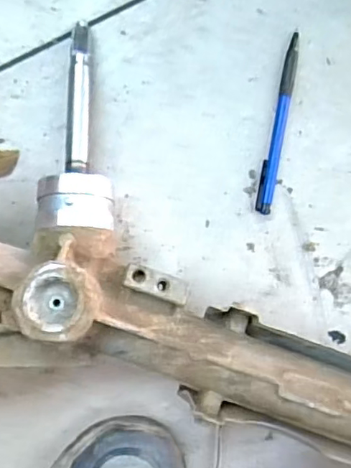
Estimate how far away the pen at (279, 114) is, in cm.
42.2
